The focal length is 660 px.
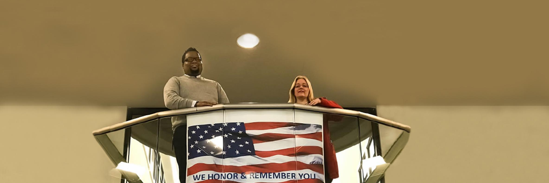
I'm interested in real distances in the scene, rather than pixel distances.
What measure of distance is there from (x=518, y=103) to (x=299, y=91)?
4.16 m

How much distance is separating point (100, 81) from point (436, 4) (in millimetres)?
4100

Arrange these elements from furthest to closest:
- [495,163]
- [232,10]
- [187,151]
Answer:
1. [495,163]
2. [232,10]
3. [187,151]

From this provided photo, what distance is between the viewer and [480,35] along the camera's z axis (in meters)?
7.39

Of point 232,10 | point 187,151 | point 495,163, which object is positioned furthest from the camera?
point 495,163

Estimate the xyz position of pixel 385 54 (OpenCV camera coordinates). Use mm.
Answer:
(1280, -431, 7602)

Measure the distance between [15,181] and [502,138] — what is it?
6.06 m

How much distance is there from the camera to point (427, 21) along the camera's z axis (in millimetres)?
7106

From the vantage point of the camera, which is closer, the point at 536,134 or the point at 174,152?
the point at 174,152

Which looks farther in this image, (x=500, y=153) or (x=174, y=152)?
(x=500, y=153)

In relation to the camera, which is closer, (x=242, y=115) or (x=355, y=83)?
(x=242, y=115)

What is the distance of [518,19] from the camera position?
7.21 m

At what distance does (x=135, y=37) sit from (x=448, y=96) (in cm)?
410

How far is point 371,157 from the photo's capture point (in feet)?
18.4

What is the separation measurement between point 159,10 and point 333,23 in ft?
6.08

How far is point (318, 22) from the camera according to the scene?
7.07m

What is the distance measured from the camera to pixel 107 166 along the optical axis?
25.5 feet

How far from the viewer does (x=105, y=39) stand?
7304mm

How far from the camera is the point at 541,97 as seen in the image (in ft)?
28.6

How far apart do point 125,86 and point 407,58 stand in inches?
137

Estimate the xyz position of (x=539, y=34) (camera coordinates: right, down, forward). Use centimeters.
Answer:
(302, -65, 751)

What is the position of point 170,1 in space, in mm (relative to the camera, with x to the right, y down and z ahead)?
(-1071, -929, 6785)

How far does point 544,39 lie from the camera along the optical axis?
7618 millimetres
